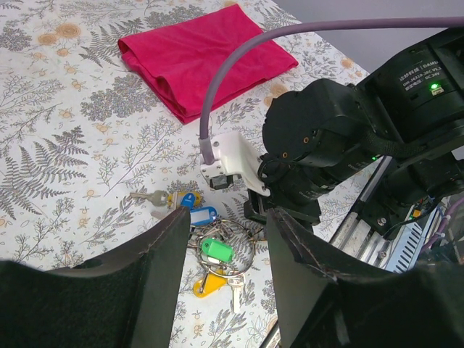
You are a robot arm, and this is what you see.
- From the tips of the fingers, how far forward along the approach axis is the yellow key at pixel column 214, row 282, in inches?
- 2.0 inches forward.
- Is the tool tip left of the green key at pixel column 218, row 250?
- Nope
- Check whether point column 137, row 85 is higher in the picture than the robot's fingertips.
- Yep.
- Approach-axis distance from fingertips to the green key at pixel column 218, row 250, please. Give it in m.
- 0.089 metres forward.
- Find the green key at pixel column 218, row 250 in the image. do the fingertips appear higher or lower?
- In the image, the fingertips appear higher than the green key at pixel column 218, row 250.
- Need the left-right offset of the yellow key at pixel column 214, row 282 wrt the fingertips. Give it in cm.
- 2.1 centimetres left, roughly.
